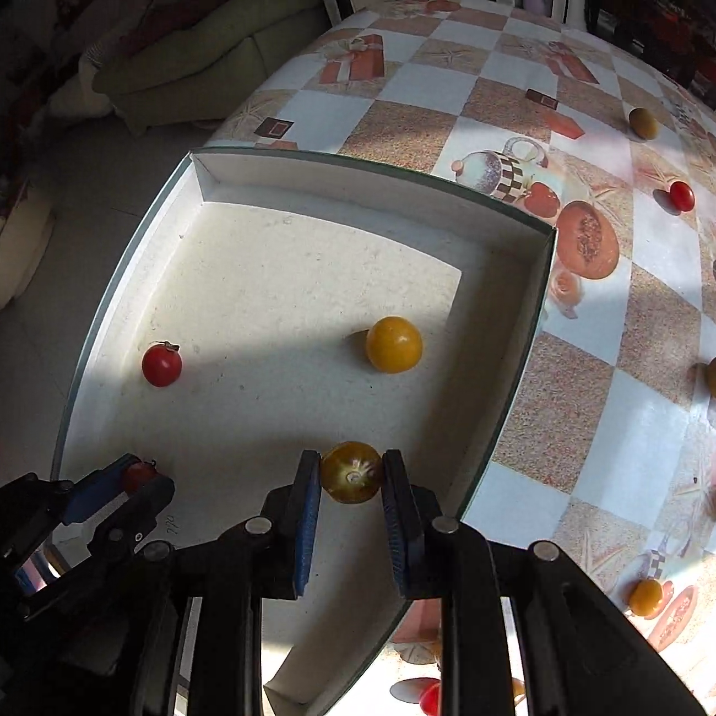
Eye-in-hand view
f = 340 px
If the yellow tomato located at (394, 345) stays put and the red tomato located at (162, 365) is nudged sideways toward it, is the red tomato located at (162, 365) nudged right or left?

Right.

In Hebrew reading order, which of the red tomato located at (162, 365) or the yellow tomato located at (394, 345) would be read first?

The yellow tomato.

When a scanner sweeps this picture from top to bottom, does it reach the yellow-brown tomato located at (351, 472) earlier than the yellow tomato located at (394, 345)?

No.

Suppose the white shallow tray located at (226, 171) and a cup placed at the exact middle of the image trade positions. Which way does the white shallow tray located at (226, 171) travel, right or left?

Right.

